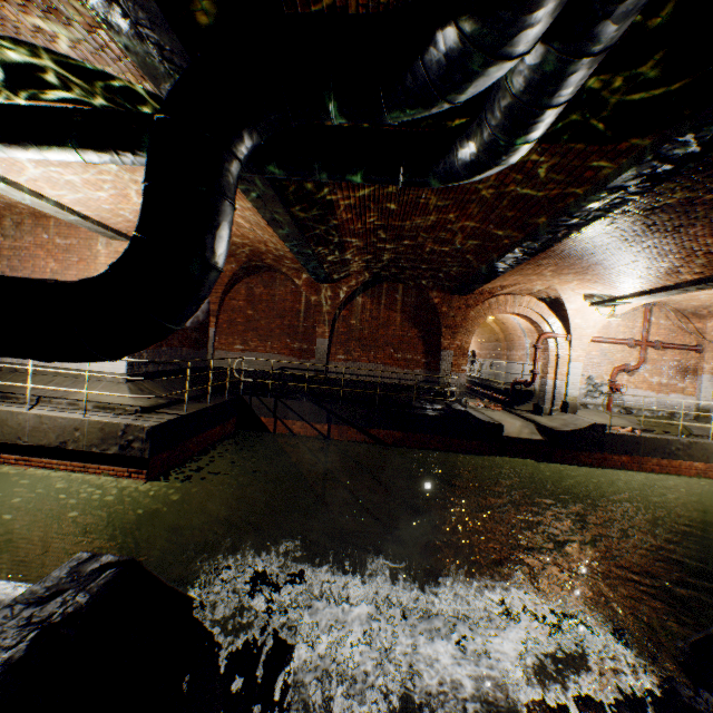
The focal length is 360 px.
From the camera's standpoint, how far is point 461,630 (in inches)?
373

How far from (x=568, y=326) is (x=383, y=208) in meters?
10.4

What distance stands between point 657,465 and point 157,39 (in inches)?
629

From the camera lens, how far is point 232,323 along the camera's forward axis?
579 inches

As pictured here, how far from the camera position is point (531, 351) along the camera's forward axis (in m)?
17.2

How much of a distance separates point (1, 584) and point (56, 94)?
535cm

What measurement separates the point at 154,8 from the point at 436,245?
23.5 ft

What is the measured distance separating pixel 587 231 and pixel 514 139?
4.38 metres

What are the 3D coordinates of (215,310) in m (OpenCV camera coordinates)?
(-5.70, -1.87, 14.41)

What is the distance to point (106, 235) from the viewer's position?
927 cm

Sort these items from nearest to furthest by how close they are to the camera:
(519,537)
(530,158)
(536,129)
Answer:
(536,129) < (530,158) < (519,537)

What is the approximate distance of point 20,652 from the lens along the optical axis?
1.83 meters

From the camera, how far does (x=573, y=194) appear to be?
5.05 m

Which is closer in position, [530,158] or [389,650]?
[530,158]

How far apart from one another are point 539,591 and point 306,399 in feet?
31.1

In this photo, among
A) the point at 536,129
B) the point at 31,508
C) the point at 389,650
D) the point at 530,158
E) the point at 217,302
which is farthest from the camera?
the point at 217,302

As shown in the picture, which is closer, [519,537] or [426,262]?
[426,262]

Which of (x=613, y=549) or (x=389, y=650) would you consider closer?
(x=389, y=650)

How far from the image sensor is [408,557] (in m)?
11.7

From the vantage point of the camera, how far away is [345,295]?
46.1ft

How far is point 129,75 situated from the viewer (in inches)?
142

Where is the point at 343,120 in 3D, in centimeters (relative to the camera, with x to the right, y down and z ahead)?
(-10, -177, 268)

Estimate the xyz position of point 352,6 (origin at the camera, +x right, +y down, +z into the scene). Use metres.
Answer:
(-0.03, -2.81, 2.86)
